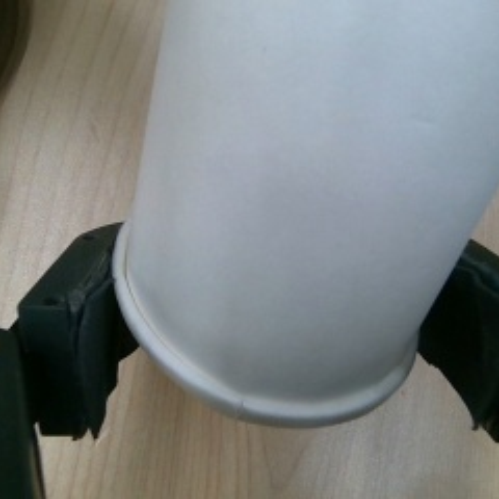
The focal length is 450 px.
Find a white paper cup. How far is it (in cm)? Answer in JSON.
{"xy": [346, 109], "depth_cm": 4.4}
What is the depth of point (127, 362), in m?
0.142
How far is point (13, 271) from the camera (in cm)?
14.2
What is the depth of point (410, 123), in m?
0.045
